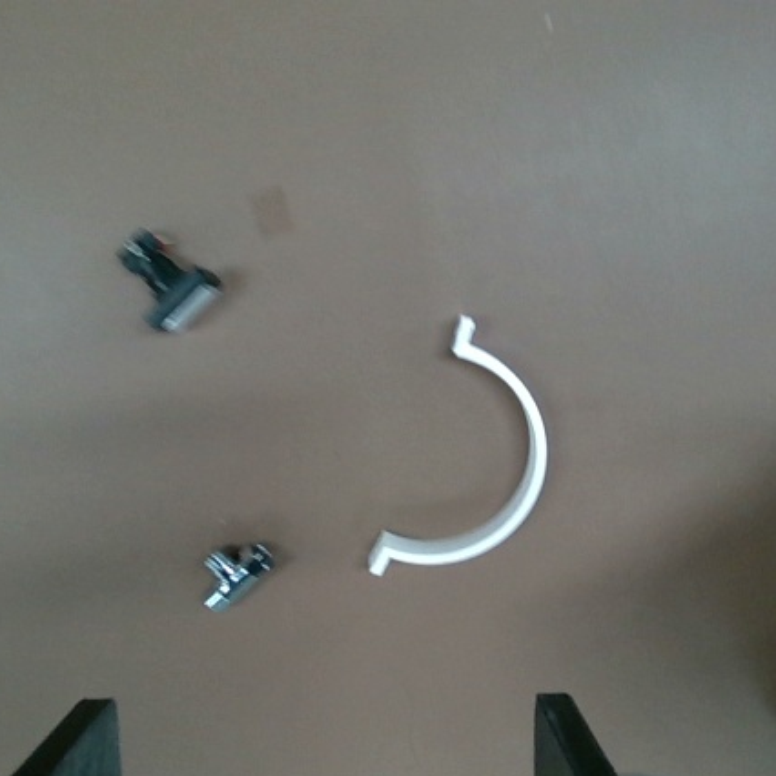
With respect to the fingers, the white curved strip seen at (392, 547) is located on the right.
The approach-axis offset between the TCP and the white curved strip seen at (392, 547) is 34.7cm.
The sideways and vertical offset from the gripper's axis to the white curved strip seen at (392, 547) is 2.2cm to the right and 4.2cm down.
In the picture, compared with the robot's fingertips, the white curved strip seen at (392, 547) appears higher.
